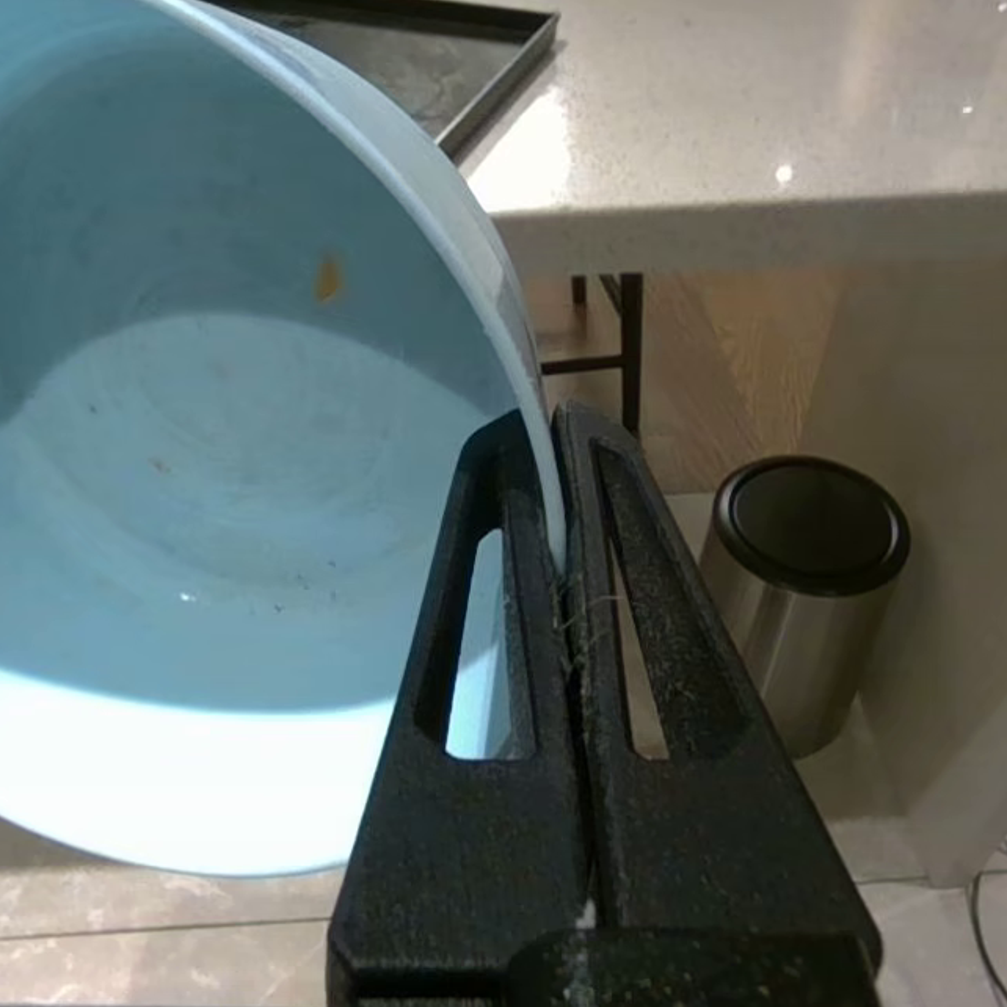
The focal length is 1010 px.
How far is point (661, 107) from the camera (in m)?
0.57
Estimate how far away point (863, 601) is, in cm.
102.4
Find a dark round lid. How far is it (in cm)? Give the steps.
Location: (807, 518)
Endpoints: (718, 499), (908, 553)
Span in the image = sqrt((908 - 718)^2 + (553 - 499)^2) = 198 px
Real span: about 20.0 cm
Depth = focal length * real span / span in the image = 1010 * 20.0 / 198 = 102.0 cm
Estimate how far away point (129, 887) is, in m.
1.13
